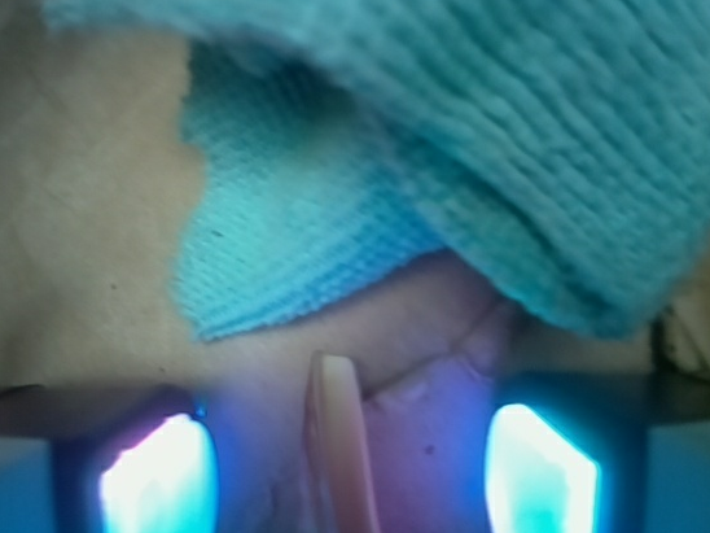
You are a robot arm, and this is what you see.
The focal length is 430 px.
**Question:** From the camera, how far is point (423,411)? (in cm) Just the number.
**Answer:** 6

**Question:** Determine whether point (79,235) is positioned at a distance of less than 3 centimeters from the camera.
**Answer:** No.

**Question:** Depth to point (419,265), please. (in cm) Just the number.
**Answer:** 7

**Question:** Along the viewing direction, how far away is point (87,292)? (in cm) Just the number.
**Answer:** 6

